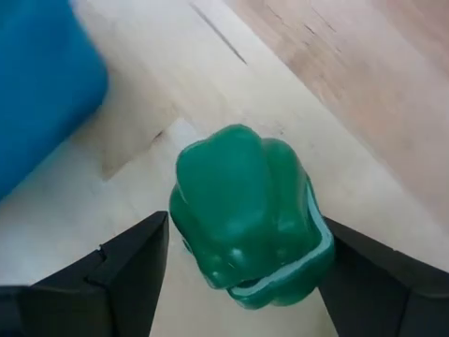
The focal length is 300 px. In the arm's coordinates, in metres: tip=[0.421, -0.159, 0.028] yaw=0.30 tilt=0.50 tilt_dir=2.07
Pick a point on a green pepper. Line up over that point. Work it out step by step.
Green pepper: pixel (250, 211)
Where the gripper would land: (237, 224)
Gap right in the picture ≈ 0.004 m
Gap up in the picture ≈ 0.004 m
Picture right, in the arm's axes = (cos(yaw), sin(yaw)) = (cos(0.30), sin(0.30)) = (0.955, 0.296)
Picture up, in the arm's axes = (-sin(yaw), cos(yaw)) = (-0.296, 0.955)
Move = gap right × picture right + gap up × picture up = 0.004 × (0.955, 0.296) + 0.004 × (-0.296, 0.955) = (0.003, 0.005) m
Target = tip + move = (0.421, -0.159) + (0.003, 0.005) = (0.424, -0.154) m
Distance to move = √(0.003² + 0.005²) = 0.006 m
Lined up before the move (within 0.02 m)? 0.006 < 0.02, so yes
